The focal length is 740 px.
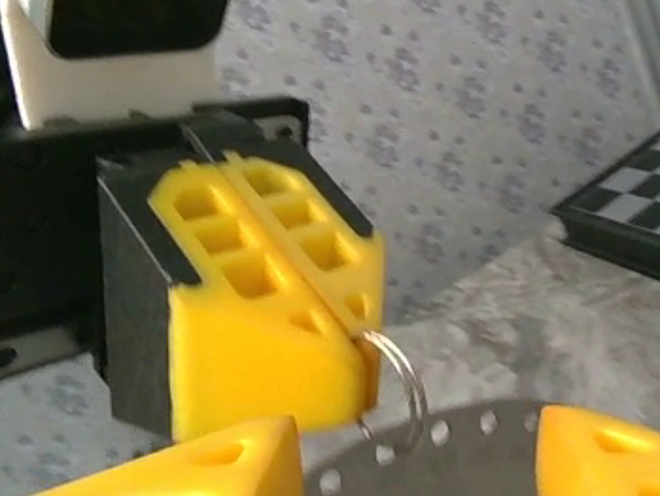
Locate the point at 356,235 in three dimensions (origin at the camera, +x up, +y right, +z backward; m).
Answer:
(0.003, 0.006, -0.167)

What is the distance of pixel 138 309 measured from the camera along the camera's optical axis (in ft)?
0.509

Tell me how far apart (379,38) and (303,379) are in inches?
26.67

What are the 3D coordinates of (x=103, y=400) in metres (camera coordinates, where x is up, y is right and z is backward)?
(-0.153, -0.230, -0.807)

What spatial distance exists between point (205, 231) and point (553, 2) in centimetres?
76.0

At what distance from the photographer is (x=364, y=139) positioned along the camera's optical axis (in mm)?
797

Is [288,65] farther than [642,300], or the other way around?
[288,65]

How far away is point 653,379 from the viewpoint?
55.3 centimetres

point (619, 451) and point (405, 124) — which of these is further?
point (405, 124)

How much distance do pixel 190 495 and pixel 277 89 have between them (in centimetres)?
70.8

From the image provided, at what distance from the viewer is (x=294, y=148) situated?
0.187 meters

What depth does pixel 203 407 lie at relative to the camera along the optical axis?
147 millimetres

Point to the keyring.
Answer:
(415, 390)

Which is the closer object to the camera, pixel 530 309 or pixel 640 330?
pixel 640 330

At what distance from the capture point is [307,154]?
0.610 feet

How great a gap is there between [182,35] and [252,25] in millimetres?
585

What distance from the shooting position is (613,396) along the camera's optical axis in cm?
56.1

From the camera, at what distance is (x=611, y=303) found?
0.652 m
